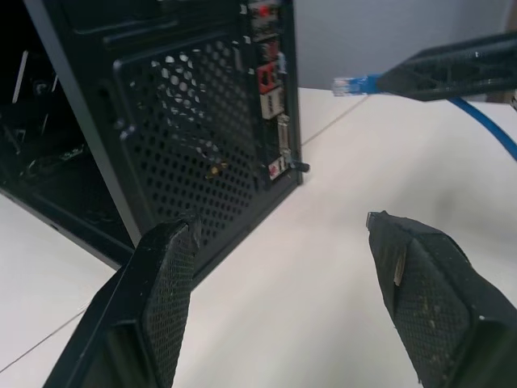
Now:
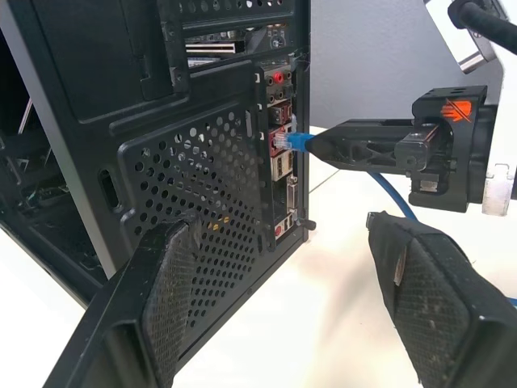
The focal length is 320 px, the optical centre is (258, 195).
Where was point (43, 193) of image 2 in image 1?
[43, 161]
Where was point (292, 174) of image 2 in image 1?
[283, 113]
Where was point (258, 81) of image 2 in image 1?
[243, 12]
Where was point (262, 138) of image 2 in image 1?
[251, 73]
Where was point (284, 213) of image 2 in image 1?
[278, 153]
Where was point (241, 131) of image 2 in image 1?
[230, 62]
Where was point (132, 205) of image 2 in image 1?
[130, 122]
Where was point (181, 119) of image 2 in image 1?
[171, 42]
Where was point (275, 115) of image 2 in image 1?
[261, 52]
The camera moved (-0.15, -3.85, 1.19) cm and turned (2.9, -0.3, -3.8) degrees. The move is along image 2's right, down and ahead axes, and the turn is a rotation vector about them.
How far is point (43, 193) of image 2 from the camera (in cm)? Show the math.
Same point in image 1: (43, 161)
Lens distortion: small
With the camera's turn undone = (43, 161) rotated by (-2.9, 0.3, 3.8) degrees = (49, 163)
Parallax in y = 163 - 193 = -30 px
Pixels from centre = 163 - 195 = -32 px
Depth = (focal length * move down - pixels from centre * move ahead) / parallax = (320 * (-3.85) - (-32) * 1.19) / (-30) = (-1232 - (-38.08)) / (-30) = -1193.92 / (-30) = 39.8 cm
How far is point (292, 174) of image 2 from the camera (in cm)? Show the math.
Same point in image 1: (283, 113)
Lens distortion: small
With the camera's turn undone = (283, 113) rotated by (-2.9, 0.3, 3.8) degrees = (289, 132)
Parallax in y = 132 - 174 = -42 px
Pixels from centre = 132 - 195 = -63 px
Depth = (focal length * move down - pixels from centre * move ahead) / parallax = (320 * (-3.85) - (-63) * 1.19) / (-42) = (-1232 - (-74.97)) / (-42) = -1157.03 / (-42) = 27.5 cm
